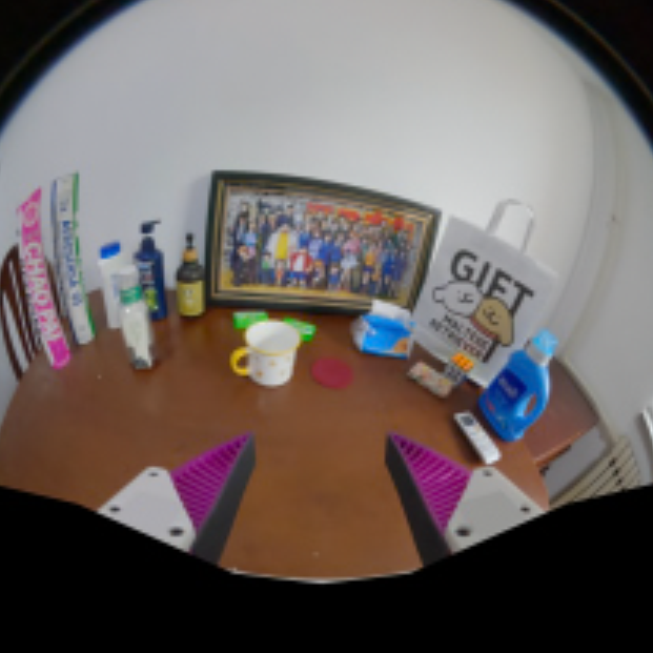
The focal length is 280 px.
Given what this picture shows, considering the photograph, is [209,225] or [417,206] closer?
[209,225]

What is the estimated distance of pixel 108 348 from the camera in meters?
0.459

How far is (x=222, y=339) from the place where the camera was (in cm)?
57.6

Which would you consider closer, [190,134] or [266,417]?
[266,417]

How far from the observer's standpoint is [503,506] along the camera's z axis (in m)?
0.062

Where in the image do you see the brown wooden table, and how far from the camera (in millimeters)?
(317, 440), 417 millimeters

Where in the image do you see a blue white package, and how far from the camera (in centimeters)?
[386, 329], 61.9 centimeters

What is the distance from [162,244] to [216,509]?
2.445 feet

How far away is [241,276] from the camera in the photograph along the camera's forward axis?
2.172 ft

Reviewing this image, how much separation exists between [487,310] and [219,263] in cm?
64.5

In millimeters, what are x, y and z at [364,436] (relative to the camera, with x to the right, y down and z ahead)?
(65, 187, 440)

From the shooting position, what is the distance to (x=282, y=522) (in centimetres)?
29.1

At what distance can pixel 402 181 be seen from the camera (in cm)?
67.0

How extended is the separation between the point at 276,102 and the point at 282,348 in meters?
0.594

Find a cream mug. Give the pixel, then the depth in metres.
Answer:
[269,354], 0.441 metres

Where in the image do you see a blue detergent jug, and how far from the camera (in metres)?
(522,389), 0.439 metres

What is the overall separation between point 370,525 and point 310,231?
0.623 m

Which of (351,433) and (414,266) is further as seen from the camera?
(414,266)

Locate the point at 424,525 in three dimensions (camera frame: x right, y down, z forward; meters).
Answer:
(0.035, 0.070, 0.074)

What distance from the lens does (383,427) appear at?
1.517 ft

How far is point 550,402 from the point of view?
665 millimetres

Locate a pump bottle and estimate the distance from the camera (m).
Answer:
(190, 288), 0.559 m
